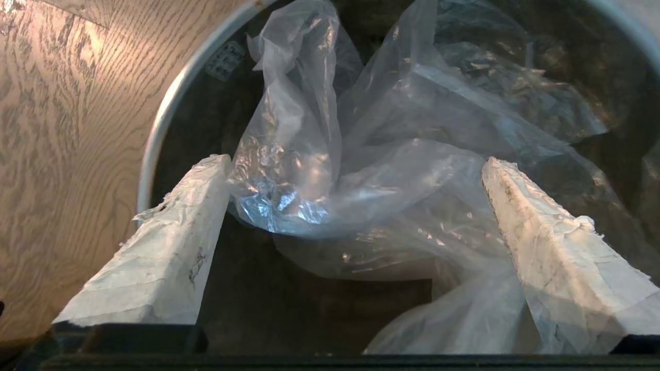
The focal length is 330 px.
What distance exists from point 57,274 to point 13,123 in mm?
215

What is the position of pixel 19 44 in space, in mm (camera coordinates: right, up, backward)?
(-392, 178, -413)

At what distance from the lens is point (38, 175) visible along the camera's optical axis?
1.451 feet

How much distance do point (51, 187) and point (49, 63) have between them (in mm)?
162

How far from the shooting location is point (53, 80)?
42.0 centimetres

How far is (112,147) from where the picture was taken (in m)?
0.433

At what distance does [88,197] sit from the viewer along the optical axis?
446 mm

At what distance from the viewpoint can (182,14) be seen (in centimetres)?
40.4

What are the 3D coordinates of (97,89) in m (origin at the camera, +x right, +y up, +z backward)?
(-0.301, 0.123, -0.421)

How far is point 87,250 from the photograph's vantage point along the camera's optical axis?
460mm

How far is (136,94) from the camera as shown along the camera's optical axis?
421mm

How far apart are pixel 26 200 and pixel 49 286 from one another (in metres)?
0.130

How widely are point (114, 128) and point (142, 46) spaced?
11.1 cm

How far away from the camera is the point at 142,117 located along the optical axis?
426 mm

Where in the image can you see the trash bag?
(370, 174)
